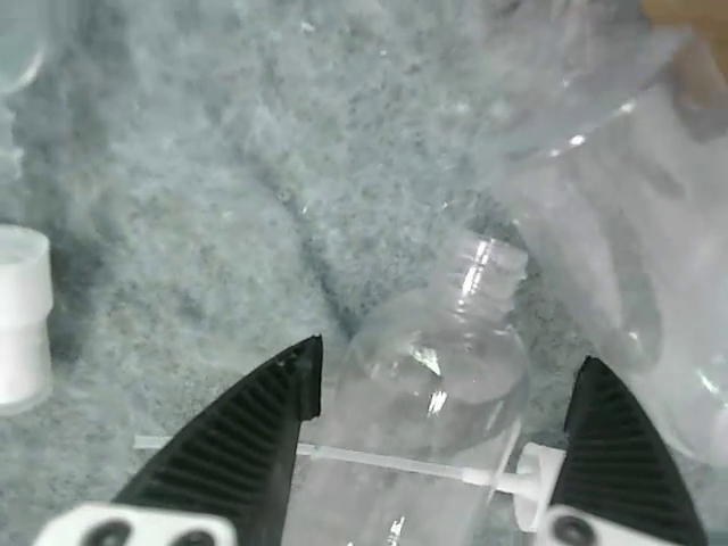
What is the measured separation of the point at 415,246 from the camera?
0.437 feet

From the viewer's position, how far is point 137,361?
0.14 metres

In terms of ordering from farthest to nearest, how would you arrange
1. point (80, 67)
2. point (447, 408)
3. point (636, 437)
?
point (447, 408) > point (80, 67) > point (636, 437)

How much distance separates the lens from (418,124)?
0.12m

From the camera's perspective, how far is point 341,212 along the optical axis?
0.13 meters

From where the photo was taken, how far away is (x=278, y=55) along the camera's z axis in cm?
11.9

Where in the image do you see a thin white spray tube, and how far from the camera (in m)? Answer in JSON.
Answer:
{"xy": [389, 462], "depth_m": 0.151}

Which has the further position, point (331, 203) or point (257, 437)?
point (331, 203)

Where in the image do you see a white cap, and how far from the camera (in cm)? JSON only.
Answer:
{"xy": [22, 317], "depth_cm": 12.5}

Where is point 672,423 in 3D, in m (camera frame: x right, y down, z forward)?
(0.086, 0.043, 0.149)

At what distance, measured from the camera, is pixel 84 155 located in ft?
0.41

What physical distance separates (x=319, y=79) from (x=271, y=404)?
0.07 meters

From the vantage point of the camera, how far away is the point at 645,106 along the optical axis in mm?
124

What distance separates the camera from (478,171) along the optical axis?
128 mm

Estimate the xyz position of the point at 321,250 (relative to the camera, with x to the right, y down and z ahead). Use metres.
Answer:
(-0.014, -0.006, 0.133)

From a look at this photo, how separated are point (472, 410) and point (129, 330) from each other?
0.10 meters

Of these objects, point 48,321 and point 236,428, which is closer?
point 236,428

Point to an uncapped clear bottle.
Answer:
[437,381]

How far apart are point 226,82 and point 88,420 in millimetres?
100

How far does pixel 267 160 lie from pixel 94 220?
0.05 meters
